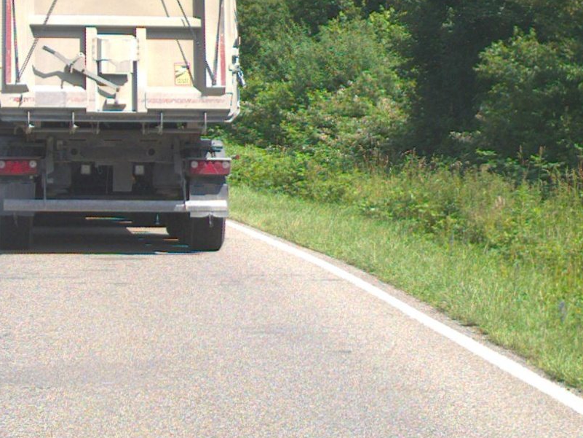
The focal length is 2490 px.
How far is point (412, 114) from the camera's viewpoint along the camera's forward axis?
50053 millimetres

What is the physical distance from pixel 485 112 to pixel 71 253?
20699mm

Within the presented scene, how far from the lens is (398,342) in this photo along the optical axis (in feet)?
54.9

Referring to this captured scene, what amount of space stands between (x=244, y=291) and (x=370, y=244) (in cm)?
581

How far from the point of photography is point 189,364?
15050mm

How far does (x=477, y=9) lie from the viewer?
147ft

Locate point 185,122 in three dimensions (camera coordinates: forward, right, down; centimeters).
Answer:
(2479, -105, -95)

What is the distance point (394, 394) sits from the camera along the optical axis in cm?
1361

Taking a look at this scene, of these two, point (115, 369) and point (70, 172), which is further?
point (70, 172)

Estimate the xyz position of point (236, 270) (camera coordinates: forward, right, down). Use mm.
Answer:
(23175, -509, 478)

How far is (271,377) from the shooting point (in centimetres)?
1437

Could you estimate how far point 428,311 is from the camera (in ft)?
63.0

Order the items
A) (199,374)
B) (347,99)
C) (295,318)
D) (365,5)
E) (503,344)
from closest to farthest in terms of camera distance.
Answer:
(199,374), (503,344), (295,318), (347,99), (365,5)

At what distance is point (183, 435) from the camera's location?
464 inches

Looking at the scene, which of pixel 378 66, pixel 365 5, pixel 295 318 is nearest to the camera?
pixel 295 318

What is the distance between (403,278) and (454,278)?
79cm

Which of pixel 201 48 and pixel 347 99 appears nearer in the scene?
pixel 201 48

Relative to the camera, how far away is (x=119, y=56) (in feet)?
81.3

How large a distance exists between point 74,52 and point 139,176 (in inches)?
62.5

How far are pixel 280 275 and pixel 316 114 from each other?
126ft

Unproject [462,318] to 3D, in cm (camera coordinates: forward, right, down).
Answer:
(1857, 127, 73)

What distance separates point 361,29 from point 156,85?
37.9 meters

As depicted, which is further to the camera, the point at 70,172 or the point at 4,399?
the point at 70,172
